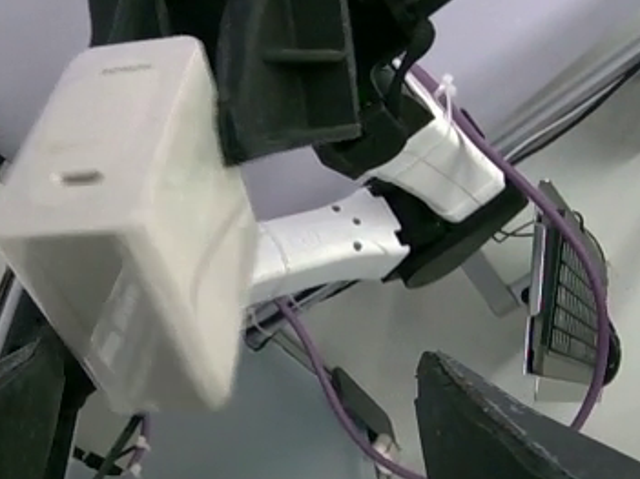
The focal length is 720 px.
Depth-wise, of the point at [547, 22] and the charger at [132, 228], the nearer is the charger at [132, 228].
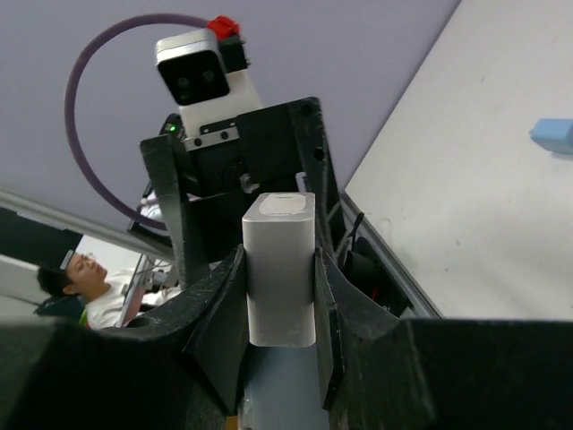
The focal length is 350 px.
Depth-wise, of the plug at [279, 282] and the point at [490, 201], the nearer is the plug at [279, 282].
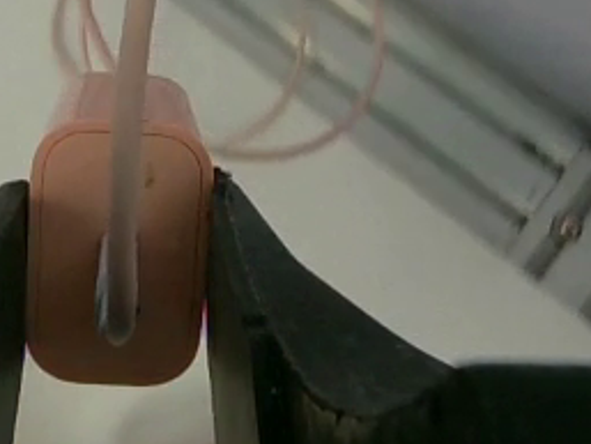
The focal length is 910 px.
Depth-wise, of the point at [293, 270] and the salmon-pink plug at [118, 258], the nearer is the point at [293, 270].
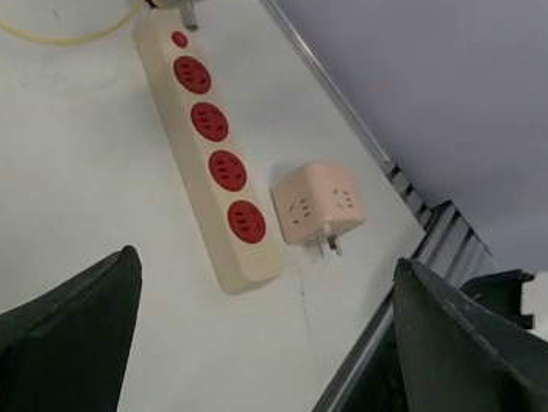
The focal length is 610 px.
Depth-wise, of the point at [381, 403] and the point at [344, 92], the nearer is the point at [381, 403].
